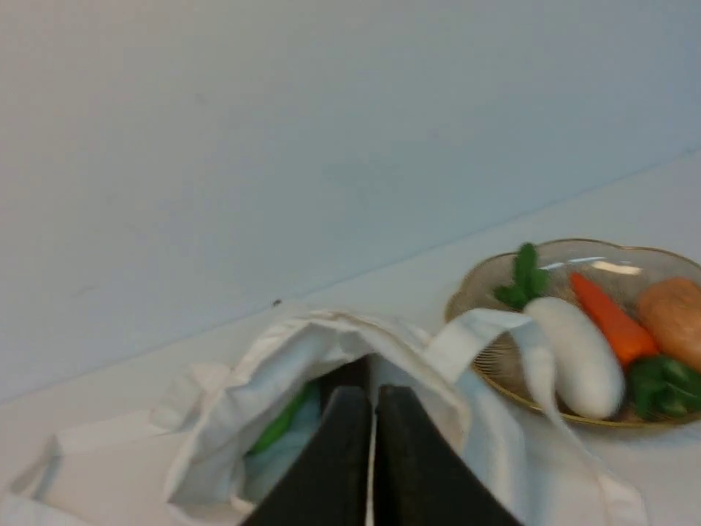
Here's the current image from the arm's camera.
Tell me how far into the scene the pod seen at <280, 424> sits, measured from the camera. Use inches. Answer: ~19.6 in
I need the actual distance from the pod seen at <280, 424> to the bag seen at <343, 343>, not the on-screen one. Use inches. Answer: ~4.1 in
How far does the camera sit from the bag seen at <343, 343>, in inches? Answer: ~17.1 in
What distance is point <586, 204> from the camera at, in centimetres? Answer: ~81.2 cm
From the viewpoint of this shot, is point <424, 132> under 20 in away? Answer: no
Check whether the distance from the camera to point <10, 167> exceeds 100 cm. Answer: no
